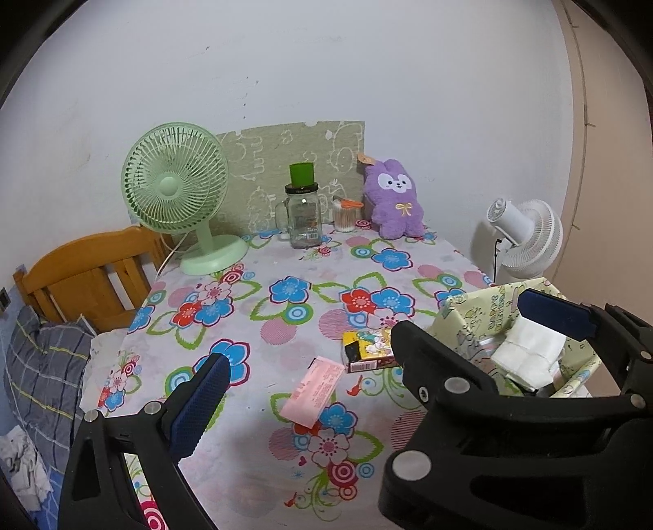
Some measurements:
> How wide is the cotton swab tub where the fingers would close on it, in inches? Answer in JSON.
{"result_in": 2.8}
> Estimate the distance from the camera to the pink packet. Use inches. Answer in JSON.
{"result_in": 10.2}
> How far away does the white fan @ (527, 237) sit from the point where this was shot, in inches? Answer in JSON.
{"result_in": 24.0}
> What distance is the pale yellow fabric basket from the camera at, in inches? Answer in JSON.
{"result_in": 8.2}
